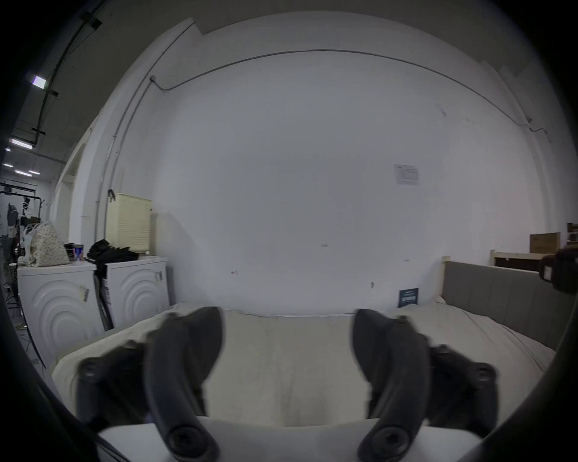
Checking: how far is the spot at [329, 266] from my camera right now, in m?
1.102 m or so.
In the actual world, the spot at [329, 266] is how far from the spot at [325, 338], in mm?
It comes to 490 mm.
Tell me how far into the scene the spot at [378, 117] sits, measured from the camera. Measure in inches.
Approximately 43.4 in.
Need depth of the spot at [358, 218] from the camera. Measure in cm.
It's 109.4 cm away.
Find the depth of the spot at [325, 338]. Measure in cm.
Close to 71.8 cm.
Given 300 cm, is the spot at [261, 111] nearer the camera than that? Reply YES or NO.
YES
